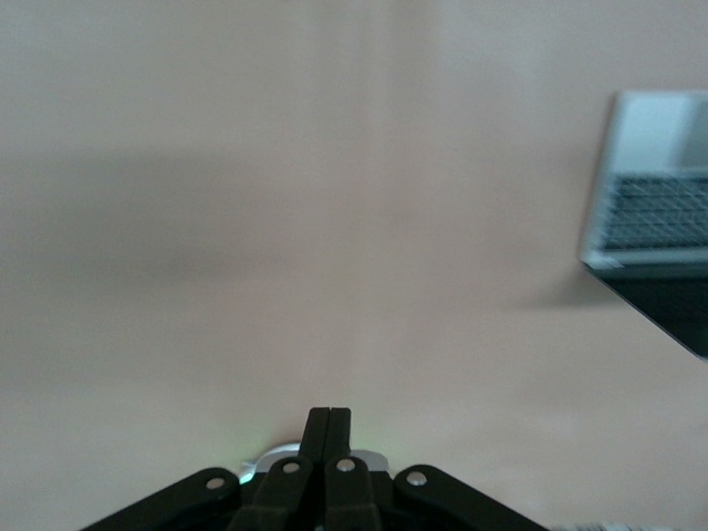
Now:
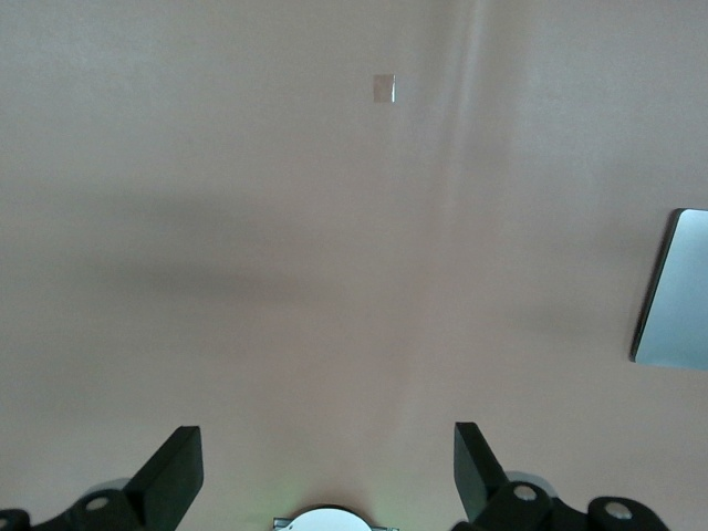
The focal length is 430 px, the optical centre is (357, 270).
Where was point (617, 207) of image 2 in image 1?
[554, 96]
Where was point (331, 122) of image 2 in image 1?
[222, 26]
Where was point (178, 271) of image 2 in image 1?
[84, 223]
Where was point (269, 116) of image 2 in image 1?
[147, 26]
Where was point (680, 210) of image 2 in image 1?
[620, 94]
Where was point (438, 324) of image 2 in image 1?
[378, 246]
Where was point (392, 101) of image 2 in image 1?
out of view
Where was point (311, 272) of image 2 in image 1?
[232, 206]
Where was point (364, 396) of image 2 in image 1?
[312, 330]
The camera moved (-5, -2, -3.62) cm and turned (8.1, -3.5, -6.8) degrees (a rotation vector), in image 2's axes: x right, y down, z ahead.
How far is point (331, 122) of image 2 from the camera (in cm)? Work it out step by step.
In image 1: (222, 26)
Lens distortion: small
Without the rotation = (222, 26) rotated by (-8.1, 3.5, 6.8) degrees = (282, 92)
Shift in x = 282 − 331 = -49 px
Pixels from centre = 282 − 357 = -75 px
Depth = (focal length × move right − pixels from centre × move ahead) / shift = (430 × (-5) − (-75) × (-3.62)) / (-49) = (-2150 − 271.5) / (-49) = -2421.5 / (-49) = 49.4 cm
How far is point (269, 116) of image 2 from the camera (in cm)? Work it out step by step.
In image 1: (147, 26)
Lens distortion: small
Without the rotation = (147, 26) rotated by (-8.1, 3.5, 6.8) degrees = (215, 87)
Shift in x = 215 − 269 = -54 px
Pixels from centre = 215 − 357 = -142 px
Depth = (focal length × move right − pixels from centre × move ahead) / shift = (430 × (-5) − (-142) × (-3.62)) / (-54) = (-2150 − 514.04) / (-54) = -2664.04 / (-54) = 49.3 cm
